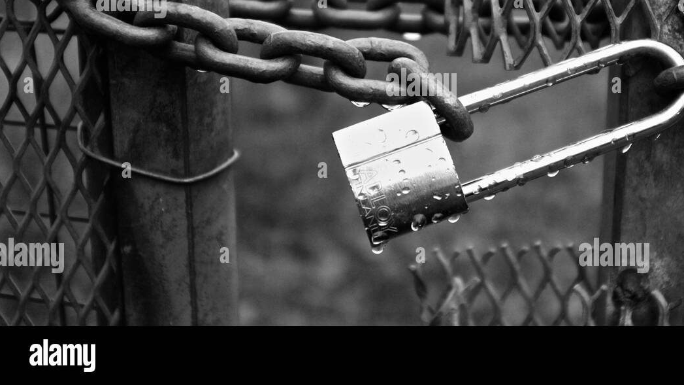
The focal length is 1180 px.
Q: I'd like to know the width of the padlock body. Give it in inches. Digits only.
A: 1.8
Q: which one closer to camera, the wire tie on post at (155, 174) or the padlock body?
A: padlock body
Q: What's the range from the camera to the padlock shackle, in inches? Digits only.
A: 18.6
Q: Distance of the padlock body at (399, 172) relative to the wire tie on post at (155, 174), in inches? Digits only.
A: 5.1
